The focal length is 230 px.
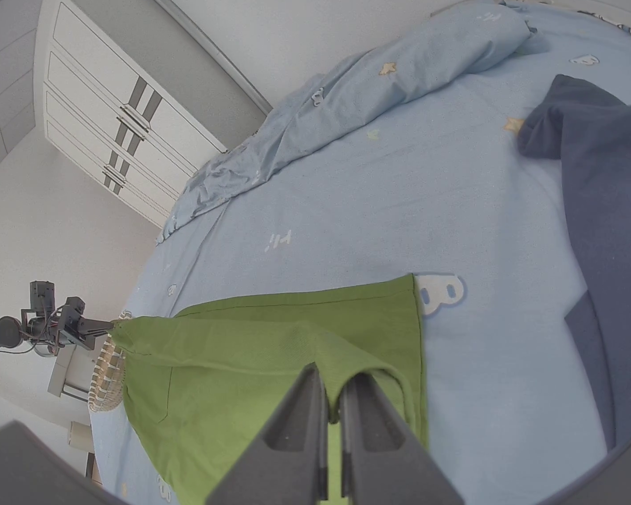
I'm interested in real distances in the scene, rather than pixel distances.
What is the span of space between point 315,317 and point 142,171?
6.410 ft

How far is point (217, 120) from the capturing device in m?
1.141

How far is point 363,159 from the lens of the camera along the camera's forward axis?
1.035ft

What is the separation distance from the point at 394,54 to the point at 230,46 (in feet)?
4.430

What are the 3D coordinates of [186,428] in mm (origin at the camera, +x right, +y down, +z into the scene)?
(-143, 193, 198)

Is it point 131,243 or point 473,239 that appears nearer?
point 473,239

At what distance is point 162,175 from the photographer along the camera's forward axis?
1.472 meters

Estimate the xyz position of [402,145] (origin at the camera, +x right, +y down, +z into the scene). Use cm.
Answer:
(11.6, -14.3, 27.7)

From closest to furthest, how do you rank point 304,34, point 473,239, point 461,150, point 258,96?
point 473,239 → point 461,150 → point 304,34 → point 258,96

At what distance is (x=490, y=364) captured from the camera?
10.9 centimetres

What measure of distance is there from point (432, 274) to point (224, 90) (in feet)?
5.274

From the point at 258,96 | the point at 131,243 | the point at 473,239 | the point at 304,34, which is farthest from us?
the point at 131,243

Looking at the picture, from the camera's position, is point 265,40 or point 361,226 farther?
point 265,40

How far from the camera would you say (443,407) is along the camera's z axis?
0.113 metres

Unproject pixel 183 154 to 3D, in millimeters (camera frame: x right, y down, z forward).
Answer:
(-839, -605, 1270)

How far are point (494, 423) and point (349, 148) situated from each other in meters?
0.391

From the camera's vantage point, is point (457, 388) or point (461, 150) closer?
point (457, 388)

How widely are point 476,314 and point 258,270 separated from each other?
27.1 centimetres

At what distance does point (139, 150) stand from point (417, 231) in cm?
184.7

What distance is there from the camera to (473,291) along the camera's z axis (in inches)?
5.43

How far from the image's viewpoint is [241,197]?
579 millimetres

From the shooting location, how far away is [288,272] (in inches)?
11.03

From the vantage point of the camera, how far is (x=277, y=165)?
0.491m
